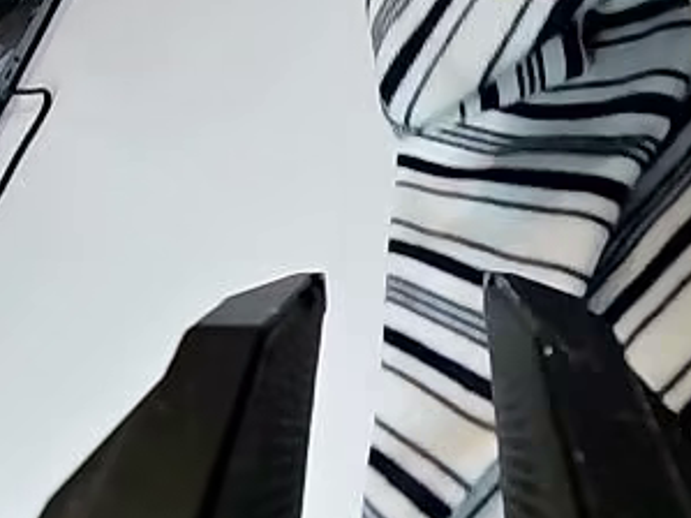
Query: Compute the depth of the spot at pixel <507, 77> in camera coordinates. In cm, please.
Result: 14.1 cm.
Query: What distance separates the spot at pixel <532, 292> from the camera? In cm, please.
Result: 8.8 cm.
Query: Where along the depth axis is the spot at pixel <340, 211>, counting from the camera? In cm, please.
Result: 19.7 cm.
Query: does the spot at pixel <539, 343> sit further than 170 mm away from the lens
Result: Nope.
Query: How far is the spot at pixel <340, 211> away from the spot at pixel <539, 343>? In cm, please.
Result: 12.6 cm.
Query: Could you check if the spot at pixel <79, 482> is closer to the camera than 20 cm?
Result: Yep.
